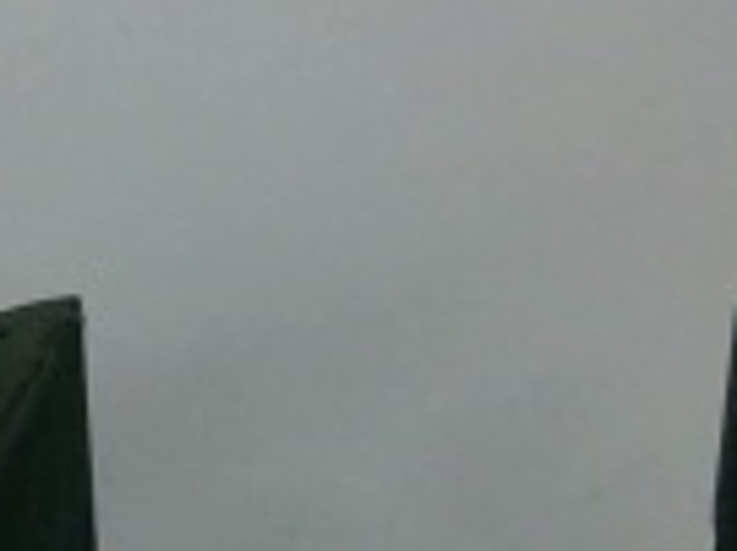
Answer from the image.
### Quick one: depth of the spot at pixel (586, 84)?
21.5 cm

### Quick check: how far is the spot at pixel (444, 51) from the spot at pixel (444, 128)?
2.1 cm

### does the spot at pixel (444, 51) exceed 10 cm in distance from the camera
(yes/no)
yes

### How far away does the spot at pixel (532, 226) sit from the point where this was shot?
19.2 cm

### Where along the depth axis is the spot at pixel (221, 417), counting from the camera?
16.4 cm

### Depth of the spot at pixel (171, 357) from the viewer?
17.0 cm

